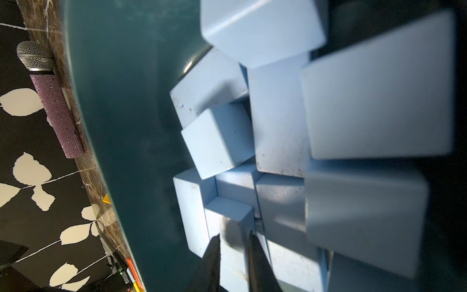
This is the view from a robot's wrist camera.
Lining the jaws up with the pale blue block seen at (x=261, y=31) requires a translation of one centimetre right and ten centimetres up.
